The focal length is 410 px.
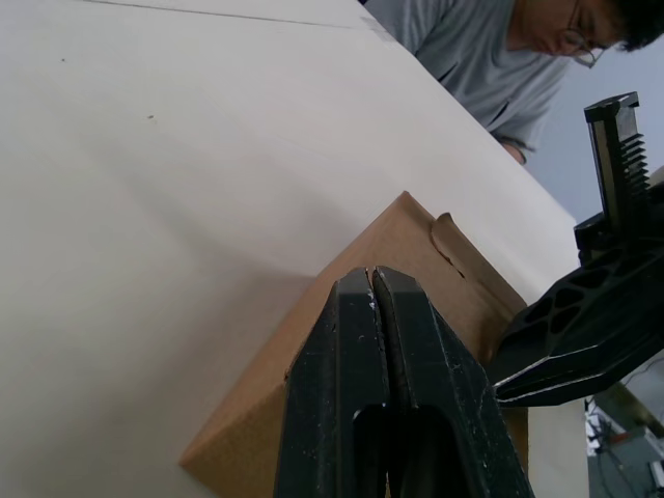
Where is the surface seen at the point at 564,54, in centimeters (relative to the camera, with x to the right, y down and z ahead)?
(45.5, -37.9, 76.9)

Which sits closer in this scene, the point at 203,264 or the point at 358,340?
the point at 358,340

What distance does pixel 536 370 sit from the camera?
0.351 feet

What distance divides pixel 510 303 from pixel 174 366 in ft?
0.39

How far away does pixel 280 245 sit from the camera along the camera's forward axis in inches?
7.20

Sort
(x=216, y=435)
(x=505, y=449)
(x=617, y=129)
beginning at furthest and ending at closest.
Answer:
(x=617, y=129)
(x=216, y=435)
(x=505, y=449)

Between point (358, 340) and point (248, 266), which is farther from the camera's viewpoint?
point (248, 266)

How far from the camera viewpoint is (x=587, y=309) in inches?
4.49

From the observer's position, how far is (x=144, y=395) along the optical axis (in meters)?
0.11

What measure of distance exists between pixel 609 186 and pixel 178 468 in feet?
0.54

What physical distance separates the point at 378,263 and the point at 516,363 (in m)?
0.05

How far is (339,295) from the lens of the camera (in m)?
0.07

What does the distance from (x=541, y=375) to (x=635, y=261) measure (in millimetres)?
51

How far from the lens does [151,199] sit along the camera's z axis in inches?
6.12

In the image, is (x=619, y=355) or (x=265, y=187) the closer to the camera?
(x=619, y=355)

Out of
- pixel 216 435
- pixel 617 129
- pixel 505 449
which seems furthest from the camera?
pixel 617 129

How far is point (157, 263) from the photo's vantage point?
0.14 m

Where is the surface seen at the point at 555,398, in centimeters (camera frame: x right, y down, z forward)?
(6.0, 4.0, 10.6)

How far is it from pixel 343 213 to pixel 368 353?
0.17 meters

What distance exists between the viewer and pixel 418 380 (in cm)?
5.9

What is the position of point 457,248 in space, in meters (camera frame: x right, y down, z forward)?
(0.048, -0.001, 0.154)

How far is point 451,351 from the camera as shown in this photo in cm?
6.6

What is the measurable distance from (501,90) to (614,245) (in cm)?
83.9
